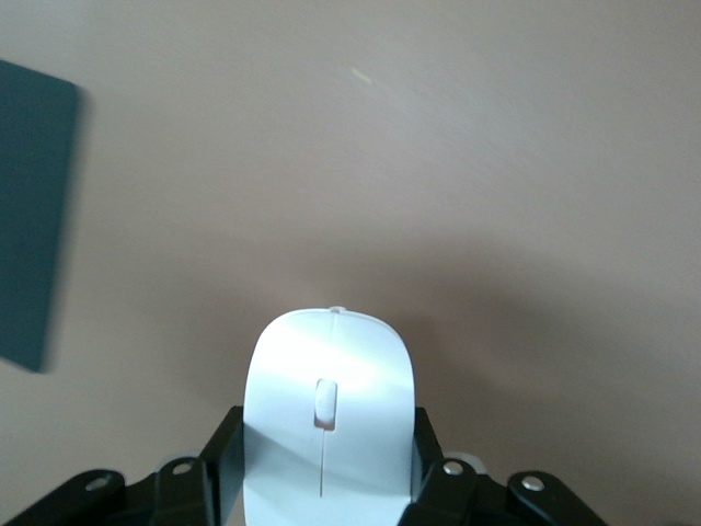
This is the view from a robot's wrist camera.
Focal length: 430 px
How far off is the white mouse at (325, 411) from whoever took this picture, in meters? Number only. 0.139
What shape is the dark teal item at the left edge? The part in view is flat with straight edges, like the end of a rectangle.
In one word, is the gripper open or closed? Closed
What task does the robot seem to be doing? Gripping a computer mouse
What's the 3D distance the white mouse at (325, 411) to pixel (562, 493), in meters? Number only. 0.071
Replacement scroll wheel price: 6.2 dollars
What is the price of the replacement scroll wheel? The replacement scroll wheel costs 6.2 dollars.
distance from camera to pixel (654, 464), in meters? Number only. 0.229
